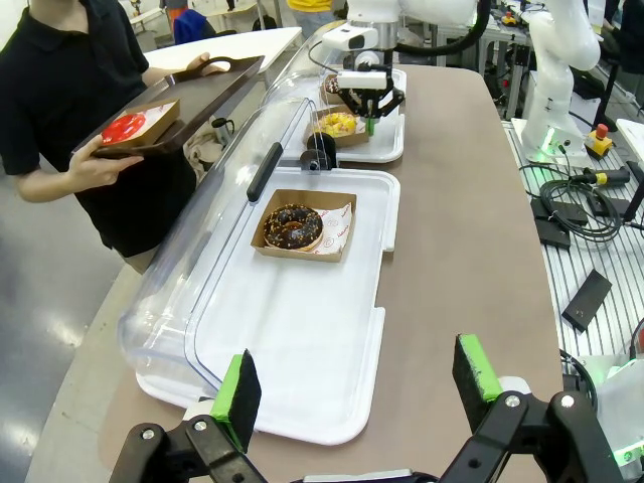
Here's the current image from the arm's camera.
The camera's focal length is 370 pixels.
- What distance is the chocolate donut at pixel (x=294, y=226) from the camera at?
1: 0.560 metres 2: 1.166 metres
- 1
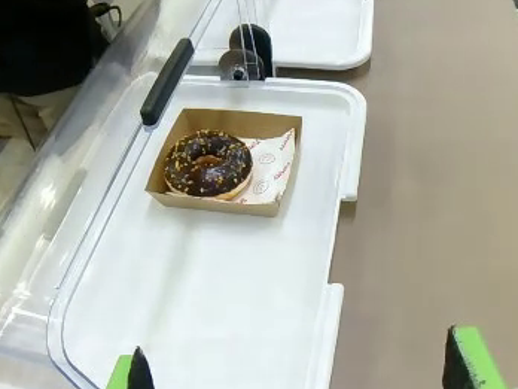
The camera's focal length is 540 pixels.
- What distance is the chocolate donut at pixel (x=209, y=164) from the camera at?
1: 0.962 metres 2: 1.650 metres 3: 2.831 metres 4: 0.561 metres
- 4
